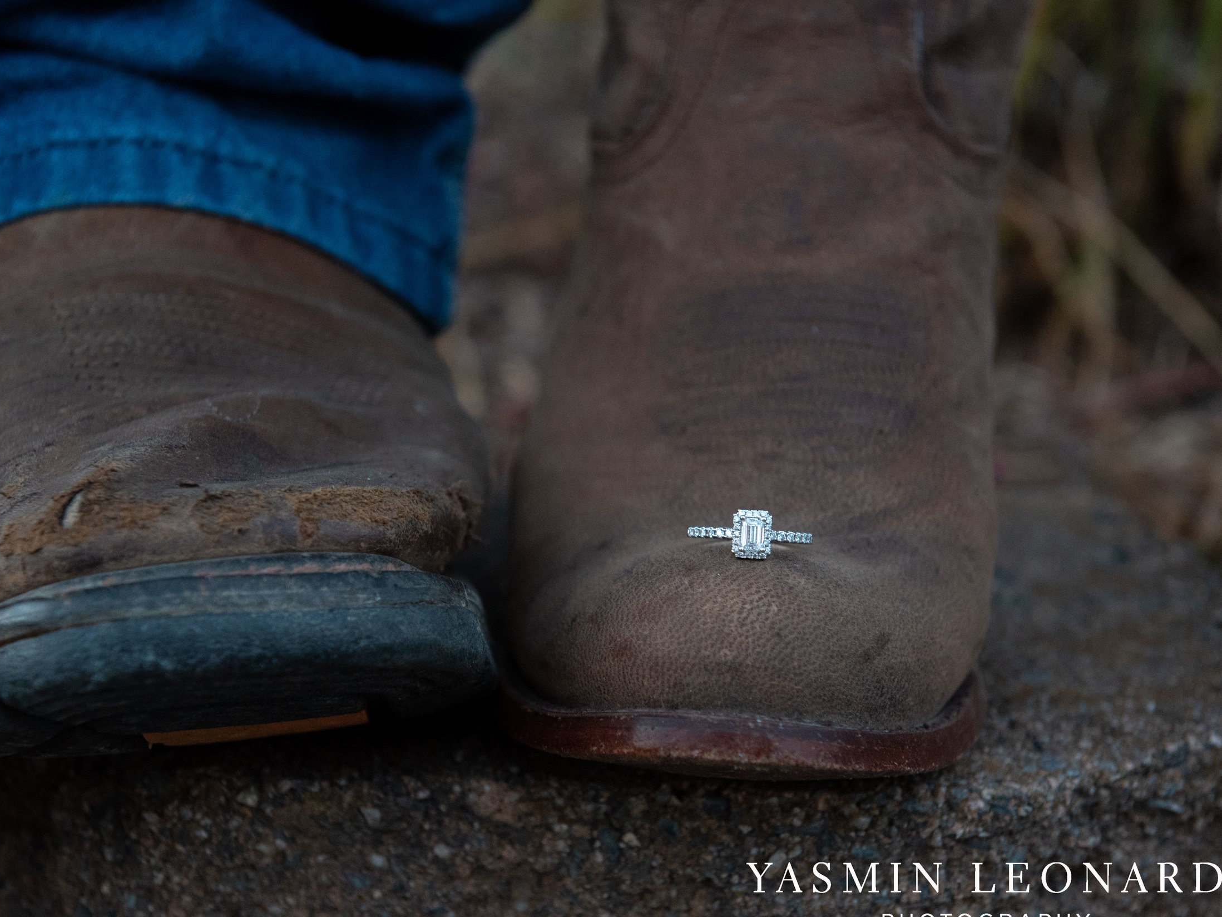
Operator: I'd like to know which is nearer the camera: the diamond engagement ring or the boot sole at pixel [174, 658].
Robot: The boot sole.
